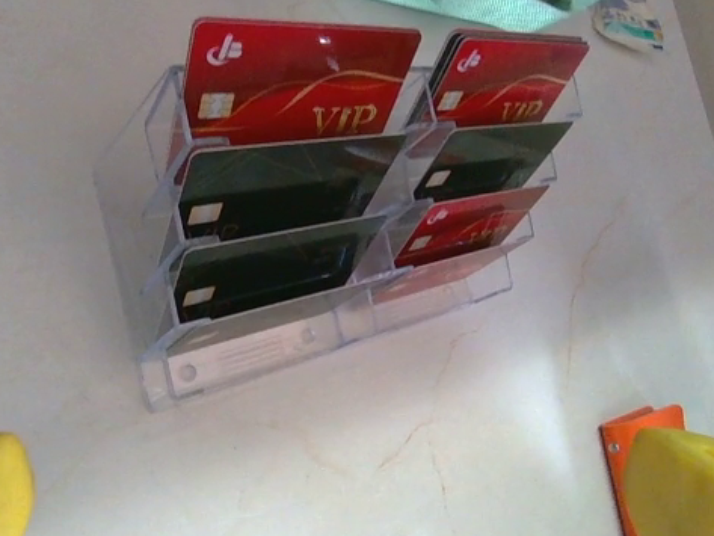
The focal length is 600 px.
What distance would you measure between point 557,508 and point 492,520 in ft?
0.186

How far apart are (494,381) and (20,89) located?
285 mm

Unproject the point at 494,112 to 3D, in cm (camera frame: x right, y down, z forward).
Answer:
(6.0, -6.8, 26.0)

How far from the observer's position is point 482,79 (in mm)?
237

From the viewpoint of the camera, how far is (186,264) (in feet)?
0.611

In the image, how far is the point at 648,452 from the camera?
0.092 metres

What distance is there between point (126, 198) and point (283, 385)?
10.8 cm

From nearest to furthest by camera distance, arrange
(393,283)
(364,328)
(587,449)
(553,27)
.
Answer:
1. (393,283)
2. (364,328)
3. (587,449)
4. (553,27)

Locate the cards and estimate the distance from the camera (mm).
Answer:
(293, 91), 187 mm

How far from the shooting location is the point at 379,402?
0.303 meters

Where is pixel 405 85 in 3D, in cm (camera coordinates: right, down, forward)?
(1.8, -6.7, 21.8)

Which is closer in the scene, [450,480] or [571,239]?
[450,480]

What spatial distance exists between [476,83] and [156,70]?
14.1cm

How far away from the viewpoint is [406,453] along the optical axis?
30.8 centimetres

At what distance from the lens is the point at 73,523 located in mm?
212

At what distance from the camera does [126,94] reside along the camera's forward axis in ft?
0.818

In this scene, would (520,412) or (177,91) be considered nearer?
(177,91)

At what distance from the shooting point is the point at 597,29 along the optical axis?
49.3 cm
